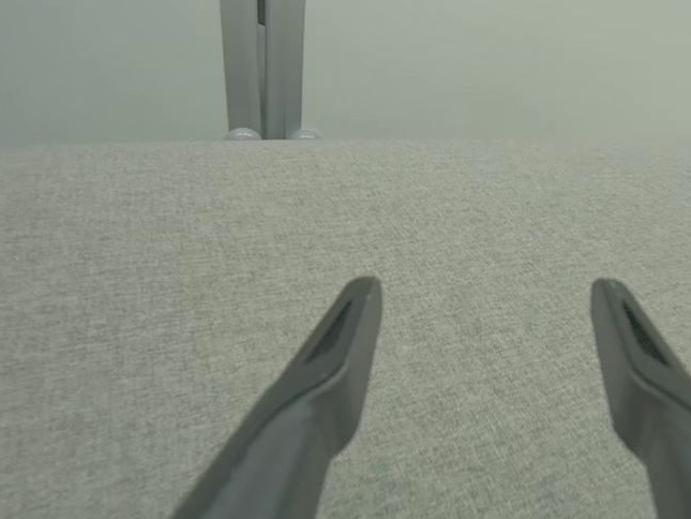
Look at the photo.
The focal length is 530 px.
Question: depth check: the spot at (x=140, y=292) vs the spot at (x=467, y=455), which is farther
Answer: the spot at (x=140, y=292)

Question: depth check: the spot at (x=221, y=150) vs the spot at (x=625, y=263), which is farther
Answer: the spot at (x=221, y=150)

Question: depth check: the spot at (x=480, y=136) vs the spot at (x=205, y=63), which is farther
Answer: the spot at (x=480, y=136)

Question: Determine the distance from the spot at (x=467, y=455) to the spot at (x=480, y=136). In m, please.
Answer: Looks like 0.612 metres.

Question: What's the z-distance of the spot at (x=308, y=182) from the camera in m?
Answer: About 0.266 metres from the camera.

